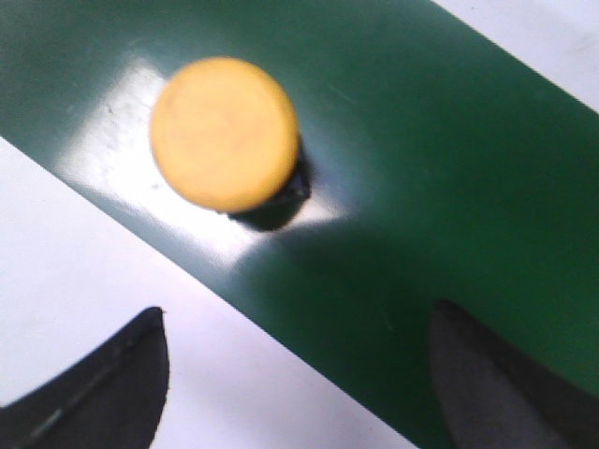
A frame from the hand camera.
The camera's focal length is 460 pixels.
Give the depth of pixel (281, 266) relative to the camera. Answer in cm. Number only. 18.6
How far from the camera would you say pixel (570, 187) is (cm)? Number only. 18.4
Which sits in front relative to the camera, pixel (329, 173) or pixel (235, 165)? pixel (235, 165)
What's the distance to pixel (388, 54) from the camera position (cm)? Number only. 18.9
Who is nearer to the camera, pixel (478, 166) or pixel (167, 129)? pixel (167, 129)
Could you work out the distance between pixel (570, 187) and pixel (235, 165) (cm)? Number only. 14.9
